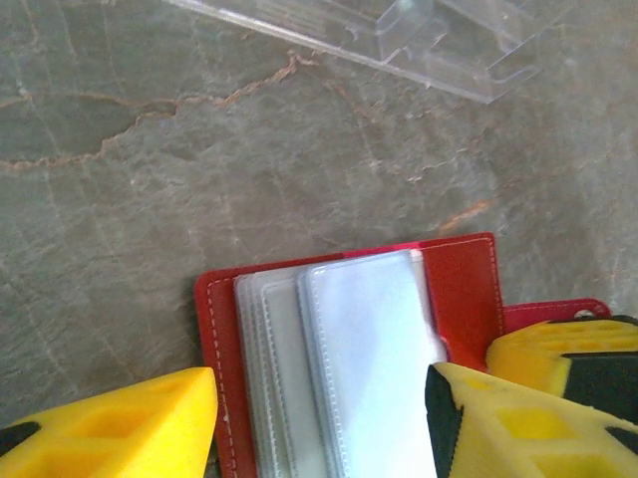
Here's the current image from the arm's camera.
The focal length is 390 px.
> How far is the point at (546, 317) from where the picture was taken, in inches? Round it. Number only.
8
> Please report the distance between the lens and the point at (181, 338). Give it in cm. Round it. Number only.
11
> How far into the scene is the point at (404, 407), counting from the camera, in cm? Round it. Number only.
14
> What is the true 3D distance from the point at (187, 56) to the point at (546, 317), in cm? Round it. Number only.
21
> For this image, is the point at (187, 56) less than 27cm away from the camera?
Yes.
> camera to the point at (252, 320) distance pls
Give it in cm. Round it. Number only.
11
